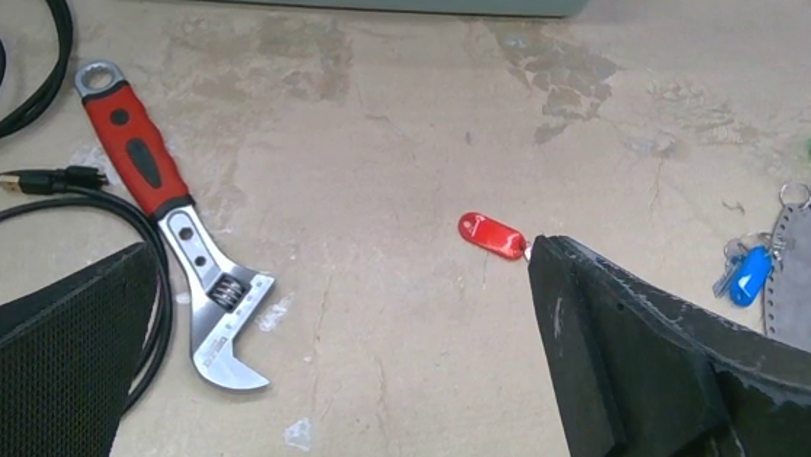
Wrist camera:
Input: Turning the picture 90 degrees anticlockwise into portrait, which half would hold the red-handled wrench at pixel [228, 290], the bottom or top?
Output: bottom
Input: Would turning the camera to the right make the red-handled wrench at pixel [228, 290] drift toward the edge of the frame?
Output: yes
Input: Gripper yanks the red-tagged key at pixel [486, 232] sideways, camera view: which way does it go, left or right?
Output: left
